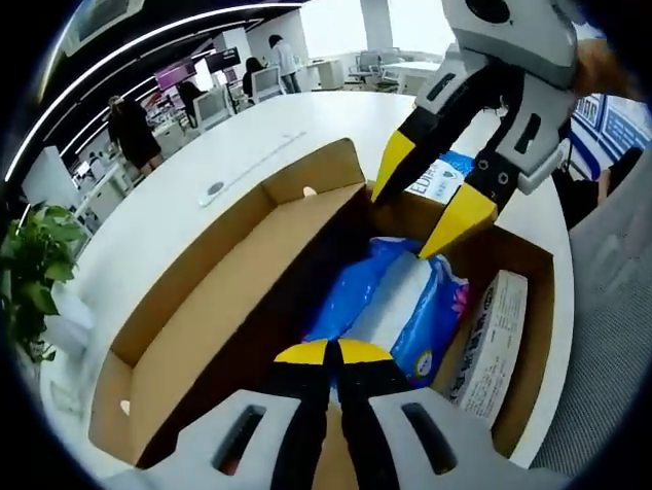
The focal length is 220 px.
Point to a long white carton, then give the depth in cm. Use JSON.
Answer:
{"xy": [492, 343], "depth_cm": 9.0}

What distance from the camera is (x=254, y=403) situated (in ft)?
0.171

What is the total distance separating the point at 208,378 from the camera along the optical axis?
0.290ft

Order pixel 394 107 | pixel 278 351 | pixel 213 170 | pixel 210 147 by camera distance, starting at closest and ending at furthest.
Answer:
pixel 278 351 < pixel 213 170 < pixel 394 107 < pixel 210 147

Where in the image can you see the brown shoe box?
(540, 307)

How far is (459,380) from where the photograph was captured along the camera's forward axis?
0.097 meters

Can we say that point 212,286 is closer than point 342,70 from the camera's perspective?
Yes

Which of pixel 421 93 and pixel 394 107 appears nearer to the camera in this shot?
pixel 421 93

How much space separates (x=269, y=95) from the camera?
7.708 ft

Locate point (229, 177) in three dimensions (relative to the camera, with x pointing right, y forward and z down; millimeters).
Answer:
(-195, 395, -135)

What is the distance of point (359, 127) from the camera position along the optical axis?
440 millimetres

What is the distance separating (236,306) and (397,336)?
0.318 ft

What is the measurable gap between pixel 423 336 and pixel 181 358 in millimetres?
157

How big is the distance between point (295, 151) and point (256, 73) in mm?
2597

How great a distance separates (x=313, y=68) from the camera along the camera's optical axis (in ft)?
11.719

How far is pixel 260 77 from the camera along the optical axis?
2047 mm

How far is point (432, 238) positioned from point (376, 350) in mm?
62

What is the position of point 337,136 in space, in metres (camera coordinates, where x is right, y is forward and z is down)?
(0.023, 0.421, -0.230)

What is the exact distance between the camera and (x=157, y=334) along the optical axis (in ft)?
0.580
